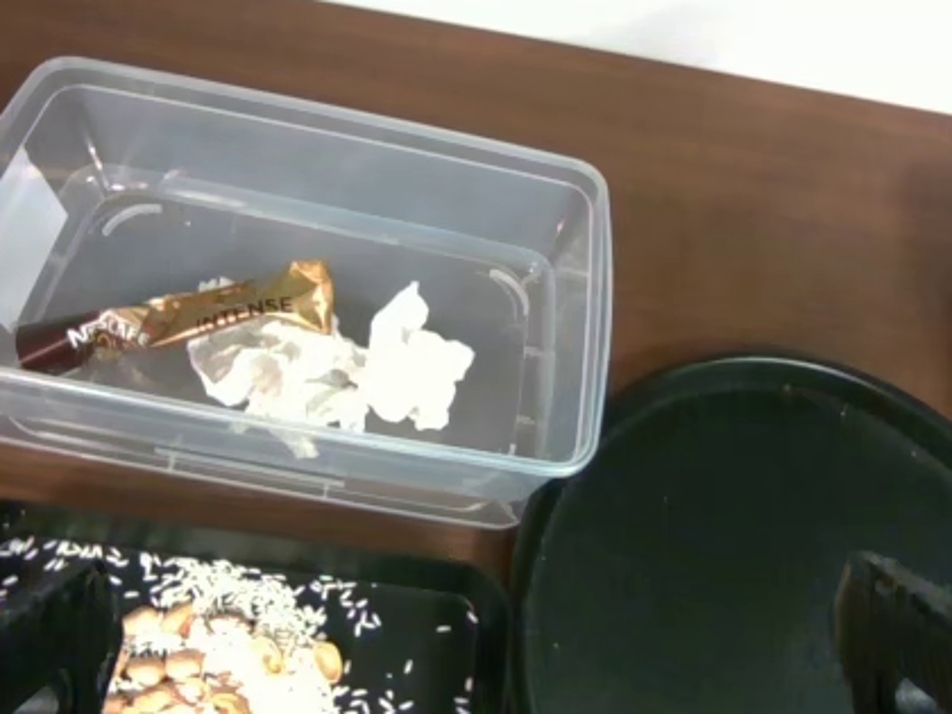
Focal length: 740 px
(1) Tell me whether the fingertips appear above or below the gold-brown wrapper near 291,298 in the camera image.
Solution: below
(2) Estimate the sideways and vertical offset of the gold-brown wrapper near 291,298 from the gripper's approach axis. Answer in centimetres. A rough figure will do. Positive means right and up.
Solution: -10, -9
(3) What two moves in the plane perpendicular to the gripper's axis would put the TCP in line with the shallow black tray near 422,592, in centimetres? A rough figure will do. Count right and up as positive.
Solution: -3, -22
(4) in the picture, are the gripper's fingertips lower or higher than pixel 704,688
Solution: higher
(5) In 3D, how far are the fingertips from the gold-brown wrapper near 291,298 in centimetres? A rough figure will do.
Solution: 33
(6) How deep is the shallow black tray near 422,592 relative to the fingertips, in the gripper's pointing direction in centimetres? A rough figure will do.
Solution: 22
